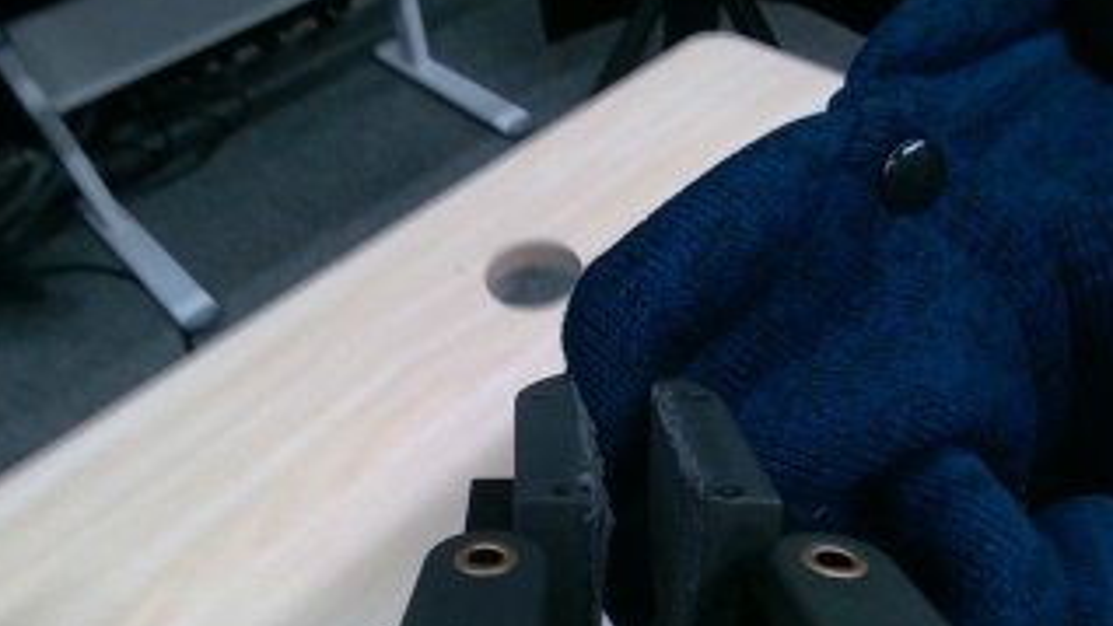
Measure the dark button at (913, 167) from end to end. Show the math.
Real size ≈ 1.0 cm
Opposite edges: (913, 141), (913, 211)
Size in pixels = 211 - 141 = 70 px
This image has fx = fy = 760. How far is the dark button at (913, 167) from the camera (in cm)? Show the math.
Distance = focal length · real size / size in pixels = 760 · 1.0 / 70 = 10.9 cm
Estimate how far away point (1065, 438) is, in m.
0.14
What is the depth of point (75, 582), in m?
0.30
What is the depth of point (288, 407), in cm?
34.6
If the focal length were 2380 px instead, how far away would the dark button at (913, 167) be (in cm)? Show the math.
Distance = focal length · real size / size in pixels = 2380 · 1.0 / 70 = 34.0 cm
